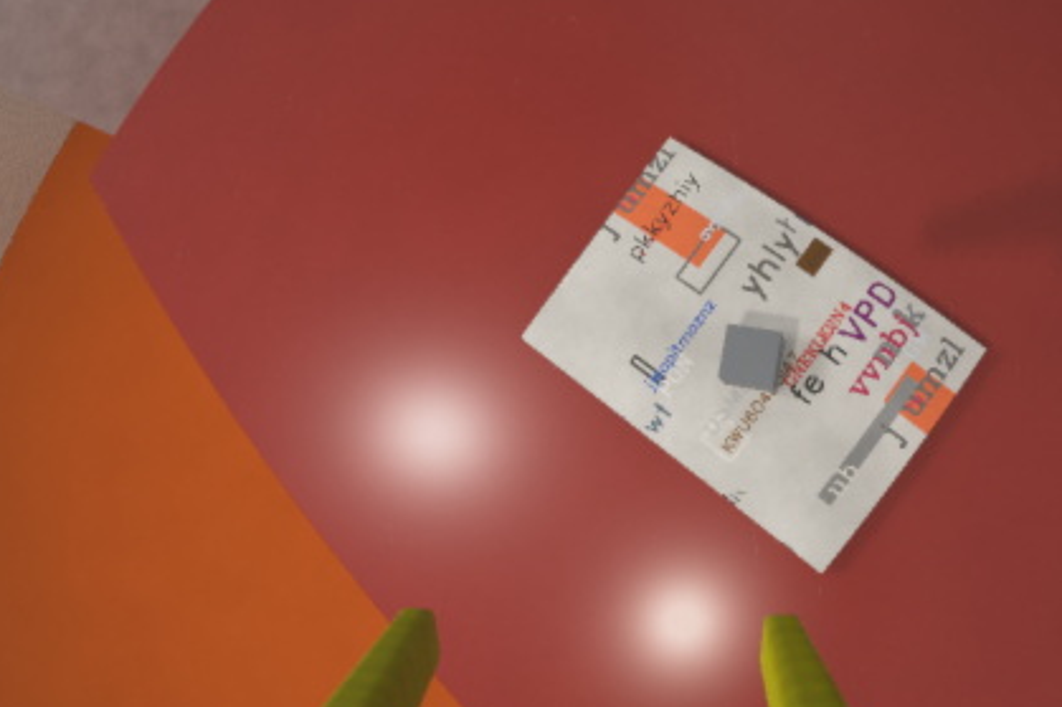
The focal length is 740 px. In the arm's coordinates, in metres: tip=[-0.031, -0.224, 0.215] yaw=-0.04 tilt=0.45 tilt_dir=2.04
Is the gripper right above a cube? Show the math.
Cube: at (751, 358)
Going straight down, the gripper lands at: (762, 523)
Error right in the image ~ -0.002 m
Error up in the image ~ 0.082 m
Image right, in the arm's axes = (cos(yaw), sin(yaw)) = (cos(-0.04), sin(-0.04)) = (0.999, -0.040)
Image up, in the arm's axes = (-sin(yaw), cos(yaw)) = (0.040, 0.999)
Move = error right * image right + error up * image up = -0.002 * (0.999, -0.040) + 0.082 * (0.040, 0.999) = (0.001, 0.082) m
New position = tip + move = (-0.031, -0.224) + (0.001, 0.082) = (-0.030, -0.142) m
Length of the move = sqrt(0.001**2 + 0.082**2) = 0.082 m
Lined up (within 0.02 m)? 0.082 >= 0.02, so no
